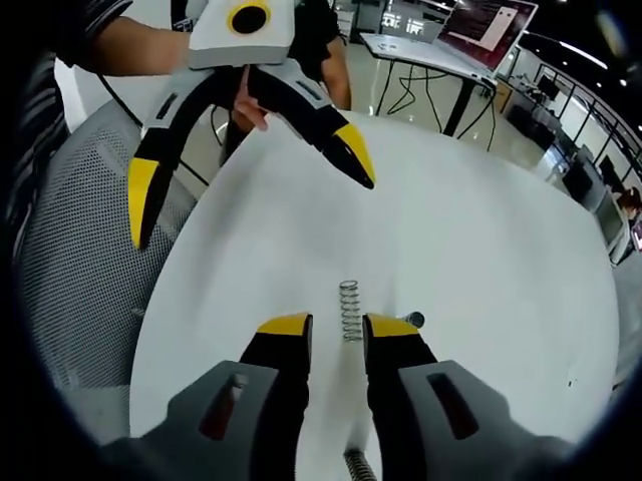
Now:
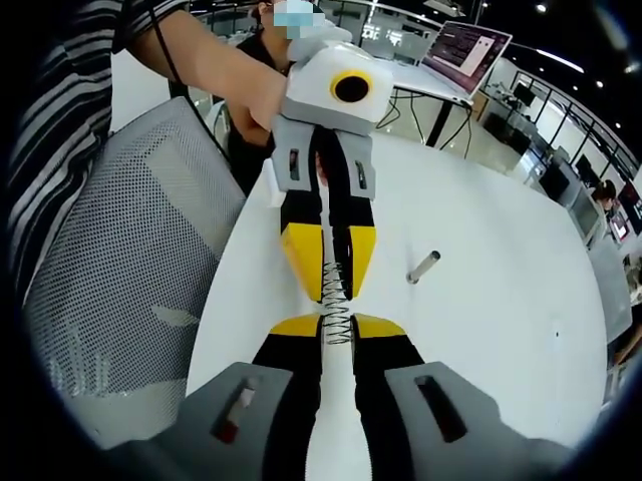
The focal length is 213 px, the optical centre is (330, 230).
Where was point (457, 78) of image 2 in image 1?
[477, 54]
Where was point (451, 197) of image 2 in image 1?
[468, 201]
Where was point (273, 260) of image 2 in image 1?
[204, 285]
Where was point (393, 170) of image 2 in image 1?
[391, 162]
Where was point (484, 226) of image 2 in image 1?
[507, 243]
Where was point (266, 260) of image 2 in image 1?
[197, 284]
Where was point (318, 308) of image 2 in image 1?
hidden
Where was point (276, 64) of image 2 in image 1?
hidden
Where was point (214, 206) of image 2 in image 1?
hidden
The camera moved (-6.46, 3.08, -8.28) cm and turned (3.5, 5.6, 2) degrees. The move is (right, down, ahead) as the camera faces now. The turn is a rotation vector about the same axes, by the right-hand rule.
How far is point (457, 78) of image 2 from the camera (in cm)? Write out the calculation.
Match in image 1: (477, 54)
Lens distortion: too large to triangulate
Estimated depth ≈ 39.6 cm
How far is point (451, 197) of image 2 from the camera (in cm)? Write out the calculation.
Match in image 1: (468, 201)
Lens distortion: too large to triangulate
Estimated depth ≈ 36.4 cm
